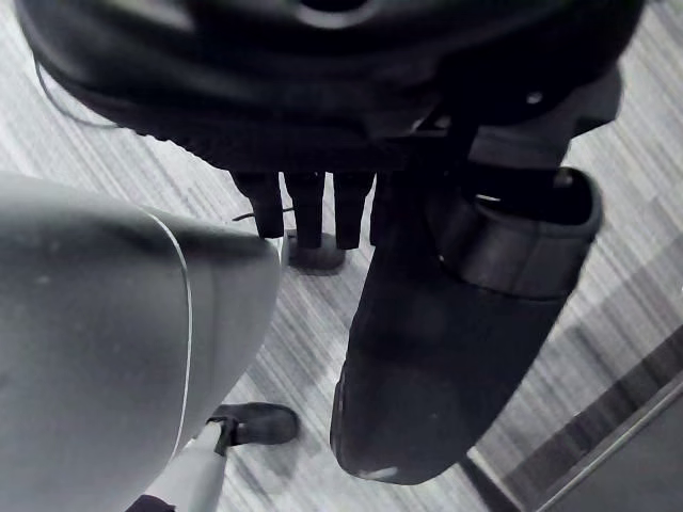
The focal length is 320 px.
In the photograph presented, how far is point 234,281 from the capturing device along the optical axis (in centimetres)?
13.8

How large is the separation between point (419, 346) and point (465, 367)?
1.0 centimetres

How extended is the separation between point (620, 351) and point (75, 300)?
2.655ft

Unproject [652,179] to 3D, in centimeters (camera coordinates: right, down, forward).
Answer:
(57.3, -17.2, 62.1)

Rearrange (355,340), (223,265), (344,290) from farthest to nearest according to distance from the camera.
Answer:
(344,290) → (223,265) → (355,340)

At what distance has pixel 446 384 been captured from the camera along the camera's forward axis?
69 millimetres

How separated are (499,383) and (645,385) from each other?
2.609ft

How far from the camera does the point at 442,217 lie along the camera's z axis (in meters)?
0.058

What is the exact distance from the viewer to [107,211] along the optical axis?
85 millimetres

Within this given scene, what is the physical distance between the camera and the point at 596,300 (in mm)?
622

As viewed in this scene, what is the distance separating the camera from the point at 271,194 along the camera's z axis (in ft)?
0.413

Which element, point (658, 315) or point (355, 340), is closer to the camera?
point (355, 340)

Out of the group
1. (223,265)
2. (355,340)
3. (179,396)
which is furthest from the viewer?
(223,265)

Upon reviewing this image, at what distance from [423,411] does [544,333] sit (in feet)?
0.103

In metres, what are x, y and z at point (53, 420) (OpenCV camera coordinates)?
(-0.057, 0.029, 0.061)

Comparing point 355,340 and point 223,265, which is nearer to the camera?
point 355,340

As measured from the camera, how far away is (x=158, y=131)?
5.9cm

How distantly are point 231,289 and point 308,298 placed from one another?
1.524 feet

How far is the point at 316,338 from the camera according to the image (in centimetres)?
59.6

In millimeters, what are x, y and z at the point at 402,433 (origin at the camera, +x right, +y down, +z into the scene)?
(11, 40, 79)

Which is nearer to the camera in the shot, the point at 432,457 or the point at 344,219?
the point at 432,457

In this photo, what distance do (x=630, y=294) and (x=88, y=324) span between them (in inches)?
31.83

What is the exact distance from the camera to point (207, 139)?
6.2 cm
